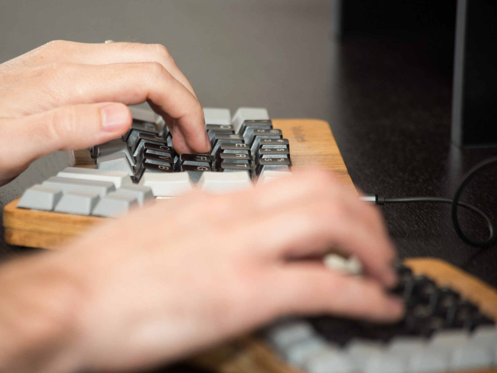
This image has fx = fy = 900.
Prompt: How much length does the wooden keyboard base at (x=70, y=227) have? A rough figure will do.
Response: 19 cm

